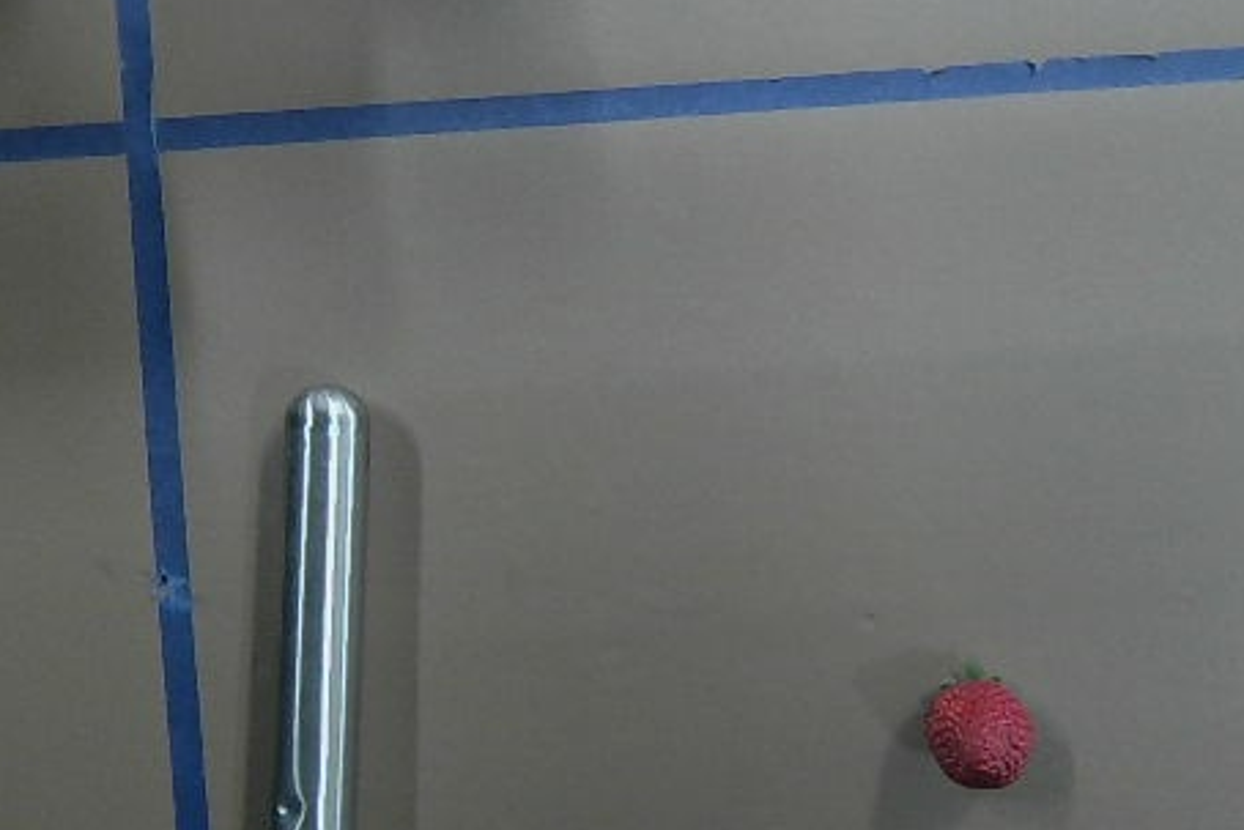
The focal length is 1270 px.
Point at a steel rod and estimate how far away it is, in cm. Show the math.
Position in the image: (316, 702)
Opposite edges: (280, 708), (354, 710)
Apparent size = sqrt((354 - 280)^2 + (710 - 708)^2) = 74 px
Physical size: about 2.1 cm
Depth = focal length * physical size / apparent size = 1270 * 2.1 / 74 = 36.0 cm
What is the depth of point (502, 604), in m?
0.378
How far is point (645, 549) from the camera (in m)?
0.378
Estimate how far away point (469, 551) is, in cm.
37.8
